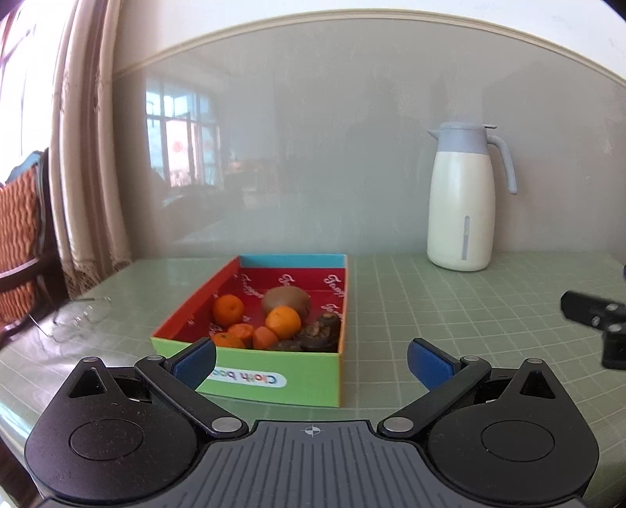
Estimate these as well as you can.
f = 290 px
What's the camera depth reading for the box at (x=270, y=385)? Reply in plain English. Roughly 21.7 centimetres from the viewpoint.
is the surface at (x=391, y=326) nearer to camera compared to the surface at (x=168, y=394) No
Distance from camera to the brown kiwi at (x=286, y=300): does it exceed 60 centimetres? No
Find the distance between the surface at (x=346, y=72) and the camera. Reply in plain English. It's roughly 49.6 centimetres from the lens.
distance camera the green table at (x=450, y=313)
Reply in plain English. I'd say 34.8 centimetres.
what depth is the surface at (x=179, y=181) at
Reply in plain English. 62.3 centimetres from the camera.
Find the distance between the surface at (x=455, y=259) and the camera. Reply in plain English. The surface at (x=455, y=259) sits about 46.3 centimetres away.
